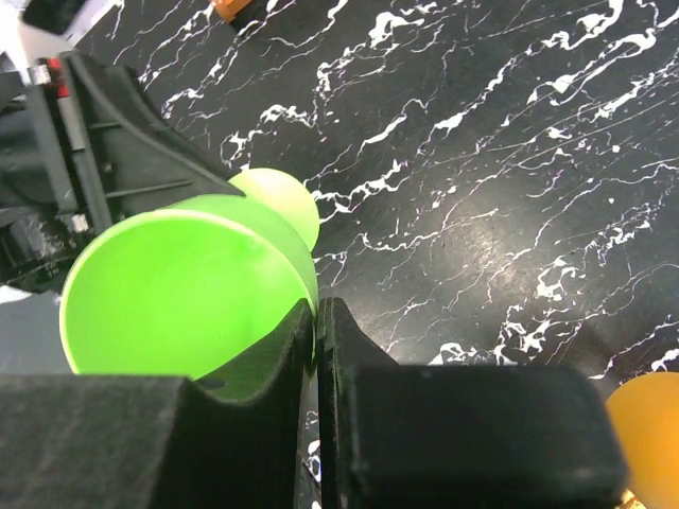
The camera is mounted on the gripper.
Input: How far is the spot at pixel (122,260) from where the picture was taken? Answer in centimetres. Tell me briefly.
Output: The depth is 14.6 cm.
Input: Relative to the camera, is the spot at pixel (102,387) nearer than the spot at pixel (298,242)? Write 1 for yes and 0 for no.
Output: 1
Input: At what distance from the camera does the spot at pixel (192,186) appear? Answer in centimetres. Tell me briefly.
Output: I'd say 24.9 cm.
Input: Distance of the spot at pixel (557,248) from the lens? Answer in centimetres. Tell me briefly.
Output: That's 40.1 cm.
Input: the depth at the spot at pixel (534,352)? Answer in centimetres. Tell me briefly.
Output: 40.6 cm, roughly.
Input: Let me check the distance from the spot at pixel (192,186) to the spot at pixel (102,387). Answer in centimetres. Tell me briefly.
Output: The distance is about 23.4 cm.
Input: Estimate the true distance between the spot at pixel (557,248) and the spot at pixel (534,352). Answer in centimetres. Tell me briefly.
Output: Just about 10.4 cm.
